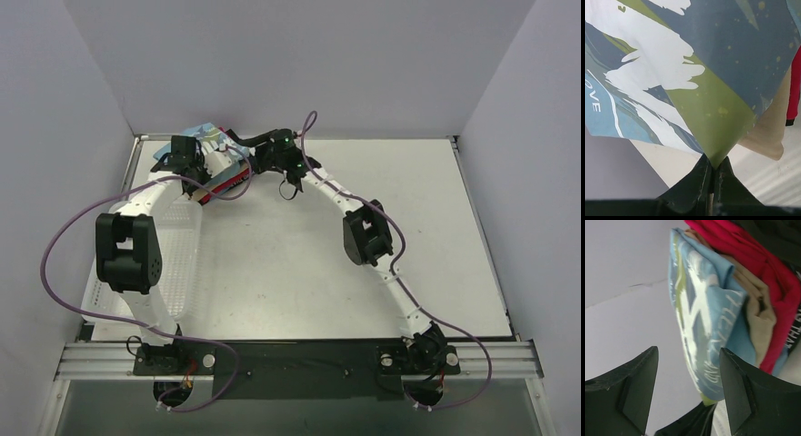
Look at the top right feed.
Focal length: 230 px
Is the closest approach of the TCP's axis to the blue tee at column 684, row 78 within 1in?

no

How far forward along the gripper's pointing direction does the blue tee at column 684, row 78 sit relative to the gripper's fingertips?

about 0.008m

